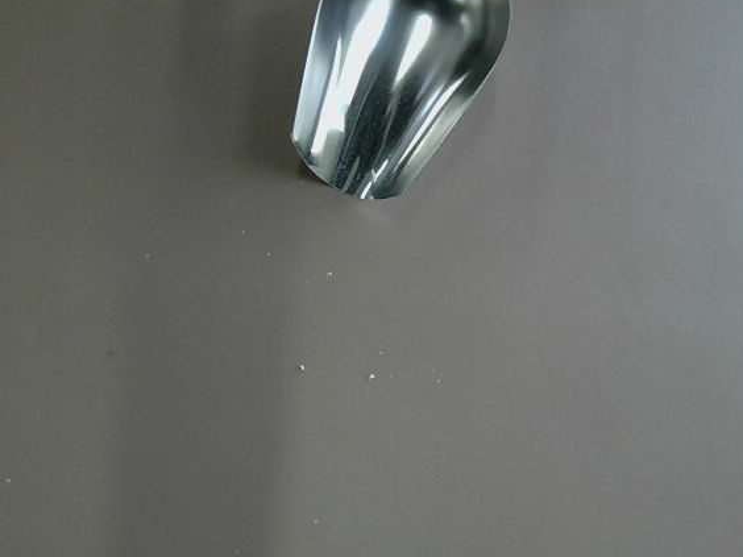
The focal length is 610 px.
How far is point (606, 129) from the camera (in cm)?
35.7
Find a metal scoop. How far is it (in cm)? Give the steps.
Location: (411, 26)
Endpoints: (313, 36), (484, 80)
Apparent size = √((484 - 313)² + (80 - 36)²) = 177 px
Actual size ≈ 9.3 cm
Distance = focal length × actual size / apparent size = 610 × 9.3 / 177 = 32.1 cm
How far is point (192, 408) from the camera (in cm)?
34.1
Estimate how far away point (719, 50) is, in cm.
36.1
